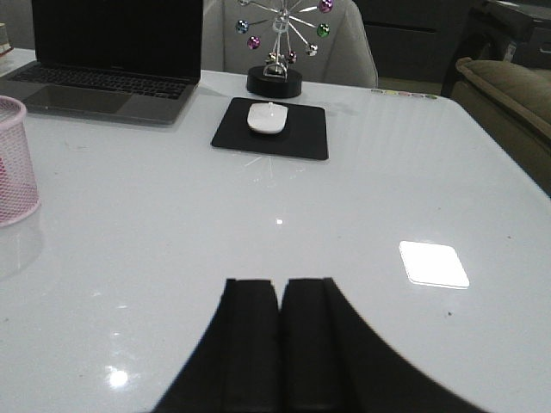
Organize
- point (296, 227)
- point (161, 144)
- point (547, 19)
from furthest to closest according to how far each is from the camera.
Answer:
point (547, 19), point (161, 144), point (296, 227)

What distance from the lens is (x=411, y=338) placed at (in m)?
0.334

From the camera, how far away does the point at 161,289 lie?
35.0cm

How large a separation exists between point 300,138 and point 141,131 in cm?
22.9

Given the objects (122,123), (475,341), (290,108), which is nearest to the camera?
(475,341)

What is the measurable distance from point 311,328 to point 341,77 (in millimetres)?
934

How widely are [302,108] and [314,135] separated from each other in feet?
0.362

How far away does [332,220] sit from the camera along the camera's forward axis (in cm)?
46.0

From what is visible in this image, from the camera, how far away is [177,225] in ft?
1.393

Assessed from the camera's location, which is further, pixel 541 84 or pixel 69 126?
pixel 541 84

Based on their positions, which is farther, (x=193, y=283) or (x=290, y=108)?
(x=290, y=108)

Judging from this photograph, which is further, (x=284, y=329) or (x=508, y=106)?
(x=508, y=106)

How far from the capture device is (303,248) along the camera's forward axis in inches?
16.32

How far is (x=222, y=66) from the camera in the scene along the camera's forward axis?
3.349 ft

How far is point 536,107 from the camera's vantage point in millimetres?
1208

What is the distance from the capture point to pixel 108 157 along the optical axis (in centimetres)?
52.8

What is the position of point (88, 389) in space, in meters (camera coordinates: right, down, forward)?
(-0.117, 0.123, 0.272)

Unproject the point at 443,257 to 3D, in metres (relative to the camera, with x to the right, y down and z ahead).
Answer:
(0.170, 0.061, 0.425)

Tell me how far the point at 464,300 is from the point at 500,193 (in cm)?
23.6

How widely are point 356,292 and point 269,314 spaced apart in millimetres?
286

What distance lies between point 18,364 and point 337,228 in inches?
11.76

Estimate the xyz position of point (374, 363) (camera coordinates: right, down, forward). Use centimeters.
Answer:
(1.8, 3.1, 7.8)

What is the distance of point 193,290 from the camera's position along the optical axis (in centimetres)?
35.3
